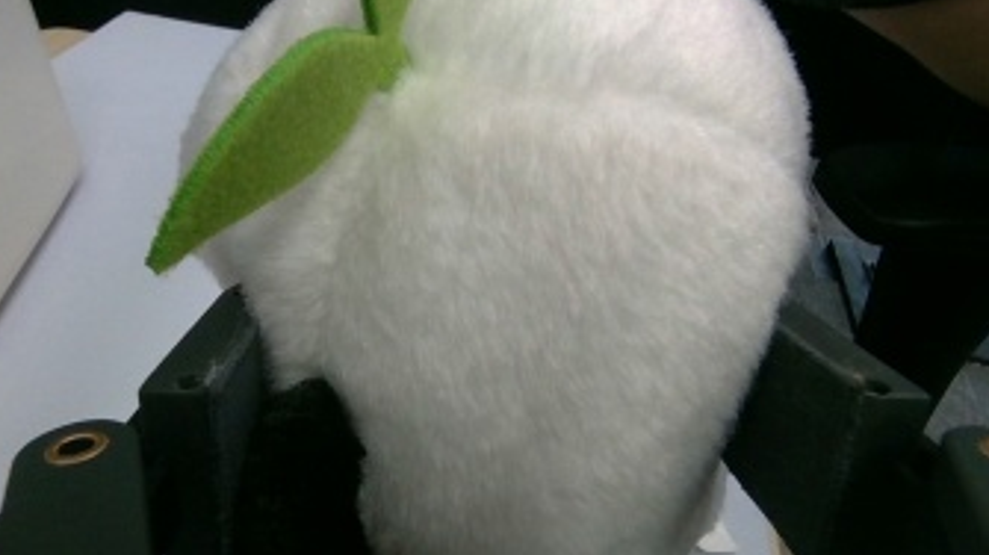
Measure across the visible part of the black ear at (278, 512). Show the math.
Real size ≈ 1.4 cm
Endpoints: (234, 519), (354, 502)
Apparent size = √((354 - 234)² + (519 - 502)²) = 121 px
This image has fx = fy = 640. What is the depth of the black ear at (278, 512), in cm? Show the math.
Distance from the camera = focal length × real size / apparent size = 640 × 1.4 / 121 = 7.4 cm
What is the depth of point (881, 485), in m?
0.069
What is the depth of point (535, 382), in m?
0.072
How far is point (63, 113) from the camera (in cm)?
35.8
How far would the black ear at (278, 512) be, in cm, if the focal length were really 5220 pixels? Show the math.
Distance from the camera = focal length × real size / apparent size = 5220 × 1.4 / 121 = 60.4 cm
